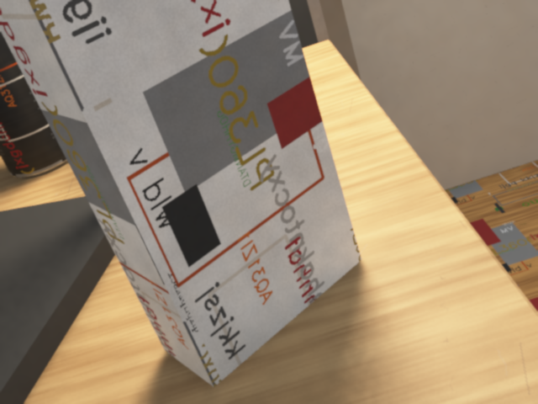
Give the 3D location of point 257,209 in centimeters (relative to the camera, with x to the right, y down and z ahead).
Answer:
(-0.5, 0.3, 26.9)

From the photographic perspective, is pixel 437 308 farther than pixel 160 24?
Yes

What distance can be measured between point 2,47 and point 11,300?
228 mm

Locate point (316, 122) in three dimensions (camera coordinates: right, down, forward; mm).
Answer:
(20, -34, 279)

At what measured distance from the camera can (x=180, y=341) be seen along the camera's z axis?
0.275 metres

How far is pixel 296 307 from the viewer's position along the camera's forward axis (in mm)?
296

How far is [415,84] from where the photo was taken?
167.5 centimetres

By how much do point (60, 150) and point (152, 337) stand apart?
27.4cm

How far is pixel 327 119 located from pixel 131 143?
26.4cm

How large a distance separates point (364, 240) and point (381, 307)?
0.053 m

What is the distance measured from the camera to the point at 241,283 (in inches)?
10.70

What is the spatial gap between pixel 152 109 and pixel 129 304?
150mm

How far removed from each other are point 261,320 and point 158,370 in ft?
0.177

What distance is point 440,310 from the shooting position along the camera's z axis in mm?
274

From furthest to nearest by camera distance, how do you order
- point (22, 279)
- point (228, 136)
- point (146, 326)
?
point (22, 279) > point (146, 326) > point (228, 136)

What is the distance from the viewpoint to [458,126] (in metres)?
1.746

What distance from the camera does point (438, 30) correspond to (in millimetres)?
1615

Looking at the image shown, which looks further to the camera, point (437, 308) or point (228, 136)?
point (437, 308)

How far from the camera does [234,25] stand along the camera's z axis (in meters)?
0.242

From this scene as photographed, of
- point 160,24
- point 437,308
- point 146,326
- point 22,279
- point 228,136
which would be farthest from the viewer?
point 22,279

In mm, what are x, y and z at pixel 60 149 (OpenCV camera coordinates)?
(-172, -43, 540)

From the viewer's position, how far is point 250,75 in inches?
9.91

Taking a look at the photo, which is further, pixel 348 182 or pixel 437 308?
pixel 348 182
